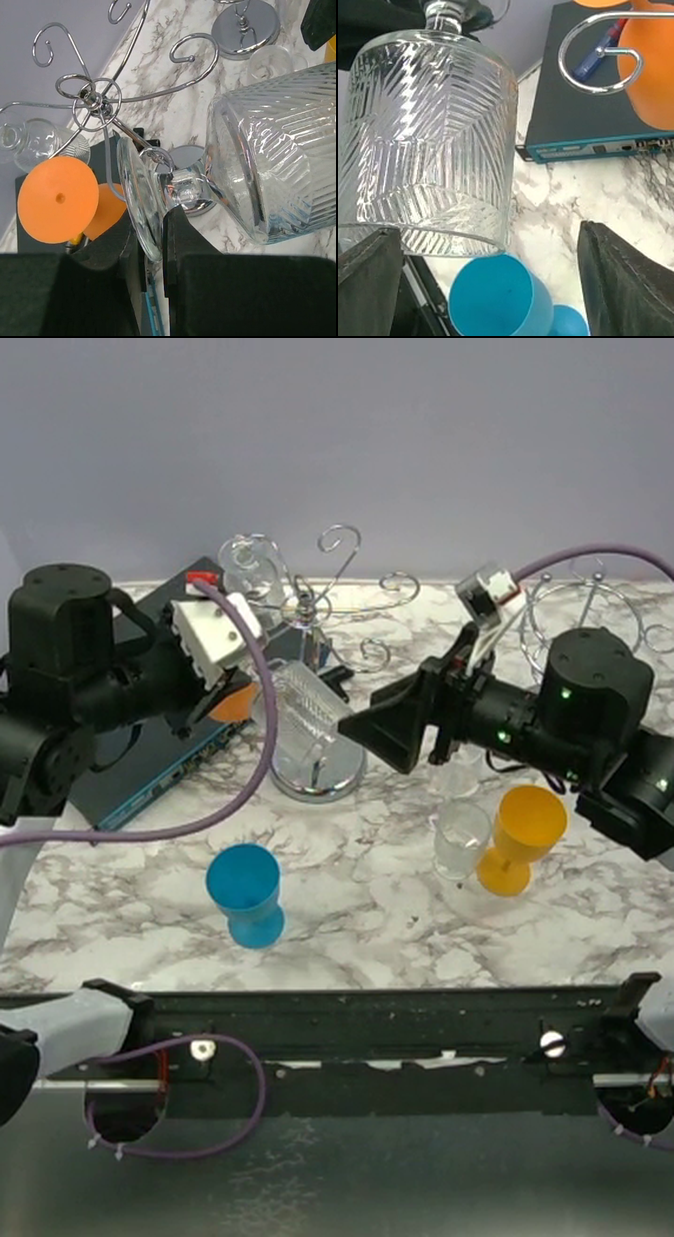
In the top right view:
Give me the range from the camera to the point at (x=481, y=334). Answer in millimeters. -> 417 mm
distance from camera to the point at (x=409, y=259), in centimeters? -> 67.8 cm
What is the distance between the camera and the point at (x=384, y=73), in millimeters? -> 160 mm
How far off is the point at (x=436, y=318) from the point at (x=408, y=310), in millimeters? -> 39 mm
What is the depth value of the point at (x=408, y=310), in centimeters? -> 61.1 cm
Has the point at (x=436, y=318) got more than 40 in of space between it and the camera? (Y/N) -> N
